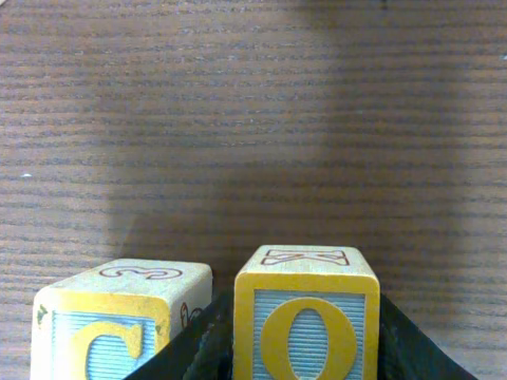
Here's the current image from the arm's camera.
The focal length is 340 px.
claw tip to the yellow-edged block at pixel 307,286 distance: 28 millimeters.
